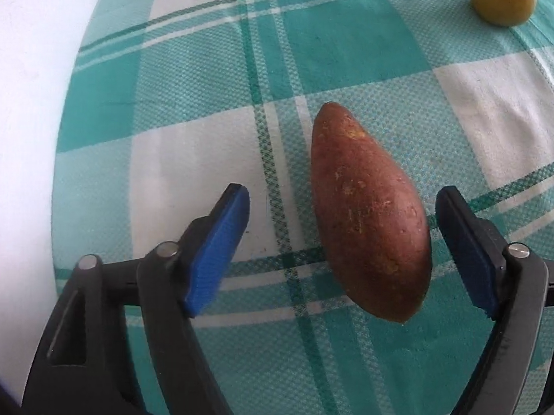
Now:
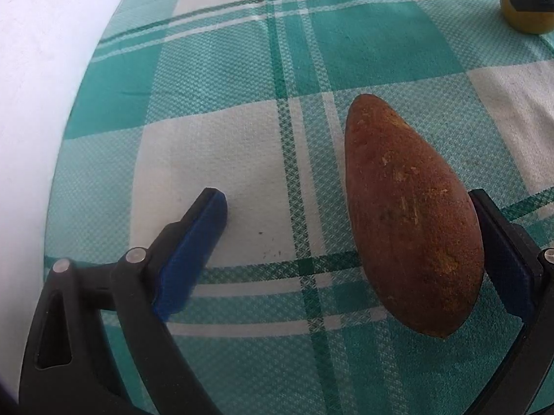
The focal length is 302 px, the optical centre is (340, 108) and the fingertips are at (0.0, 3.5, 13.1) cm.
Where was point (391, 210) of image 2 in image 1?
[341, 220]
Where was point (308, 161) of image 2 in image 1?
[285, 164]
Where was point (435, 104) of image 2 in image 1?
[402, 104]
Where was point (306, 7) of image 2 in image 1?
[277, 5]
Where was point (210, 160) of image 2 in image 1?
[197, 167]
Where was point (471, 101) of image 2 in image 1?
[437, 99]
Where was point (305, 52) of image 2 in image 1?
[277, 55]
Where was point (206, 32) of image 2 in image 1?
[182, 37]
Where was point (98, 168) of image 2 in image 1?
[94, 180]
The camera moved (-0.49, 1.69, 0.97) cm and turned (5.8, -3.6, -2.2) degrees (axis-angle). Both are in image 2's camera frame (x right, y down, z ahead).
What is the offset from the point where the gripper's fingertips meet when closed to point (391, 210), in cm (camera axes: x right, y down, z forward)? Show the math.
In image 1: (341, 220)
Lens distortion: small
Corrected for the turn = (341, 220) rotated by (-5.8, 3.6, 2.2) degrees = (355, 257)
Disparity in y = 257 − 210 = 47 px
Pixels from centre = 257 − 108 = 149 px
Depth = (focal length × move down − pixels from centre × move ahead) ÷ disparity = (302 × 1.69 − 149 × 0.97) ÷ 47 = (510.38 − 144.53) ÷ 47 = 365.85 ÷ 47 = 7.8 cm
Right of the camera = (x − centre x) × depth ÷ focal length = (391 − 340) × 7.8 ÷ 302 = 1.3 cm
Down from the camera = (y − centre y) × depth ÷ focal length = (210 − 108) × 7.8 ÷ 302 = 2.6 cm
From the fingertips = (right, down, depth) − fingertips = (1.3, 2.6, 7.8) − (0.0, 3.5, 13.1) = (1.3, -0.9, -5.3) cm
If I closed now, would that point be between the fingertips? no
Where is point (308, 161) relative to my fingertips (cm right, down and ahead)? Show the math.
In image 1: (285, 164)
Lens distortion: small
Corrected for the turn = (285, 164) rotated by (-5.8, 3.6, 2.2) degrees = (301, 194)
Disparity in y = 194 − 161 = 33 px
Pixels from centre = 194 − 108 = 86 px
Depth = (focal length × move down − pixels from centre × move ahead) ÷ disparity = (302 × 1.69 − 86 × 0.97) ÷ 33 = (510.38 − 83.42) ÷ 33 = 426.96 ÷ 33 = 12.9 cm
Right of the camera = (x − centre x) × depth ÷ focal length = (308 − 340) × 12.9 ÷ 302 = -1.4 cm
Down from the camera = (y − centre y) × depth ÷ focal length = (161 − 108) × 12.9 ÷ 302 = 2.3 cm
From the fingertips = (right, down, depth) − fingertips = (-1.4, 2.3, 12.9) − (0.0, 3.5, 13.1) = (-1.4, -1.2, -0.2) cm
If I closed now, would that point be between the fingertips? maybe
